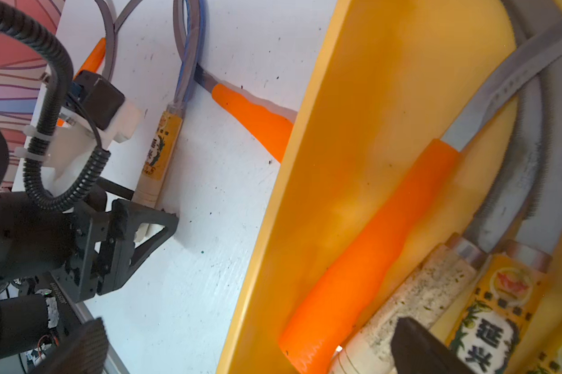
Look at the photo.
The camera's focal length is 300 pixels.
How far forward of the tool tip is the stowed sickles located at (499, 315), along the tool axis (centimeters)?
2.9 centimeters
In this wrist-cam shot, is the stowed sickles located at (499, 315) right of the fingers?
yes
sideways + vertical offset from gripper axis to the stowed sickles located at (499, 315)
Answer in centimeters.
right: 10.7 centimeters, down: 2.7 centimeters
